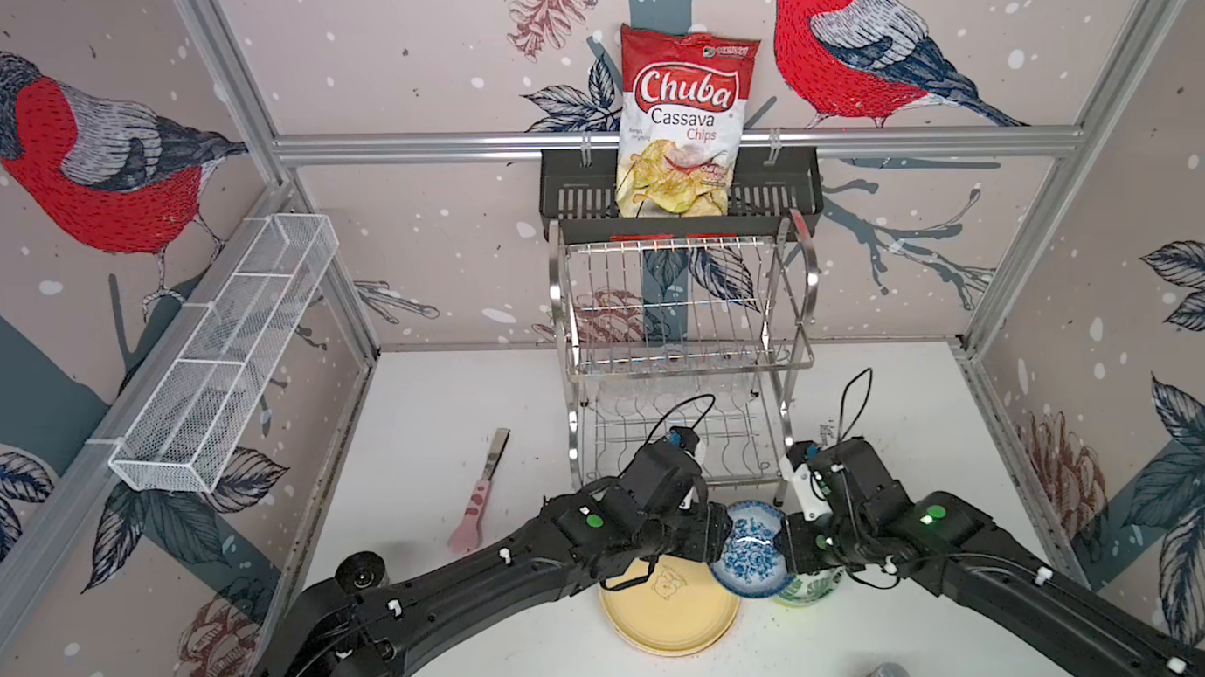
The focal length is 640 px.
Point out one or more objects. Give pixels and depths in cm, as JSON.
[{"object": "white wire mesh basket", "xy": [183, 435], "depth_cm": 71.3}, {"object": "red cassava chips bag", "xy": [682, 94], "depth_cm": 84.3}]
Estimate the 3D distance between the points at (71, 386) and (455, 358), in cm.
63.4
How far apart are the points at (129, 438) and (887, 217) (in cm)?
109.9
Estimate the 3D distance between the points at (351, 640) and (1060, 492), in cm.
105.5
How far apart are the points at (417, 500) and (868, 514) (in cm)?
71.8
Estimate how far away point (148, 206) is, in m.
0.747
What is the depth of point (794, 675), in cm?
84.2
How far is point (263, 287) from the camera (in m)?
0.885
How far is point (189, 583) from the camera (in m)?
0.798
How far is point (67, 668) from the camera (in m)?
0.632
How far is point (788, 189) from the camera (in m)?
0.966
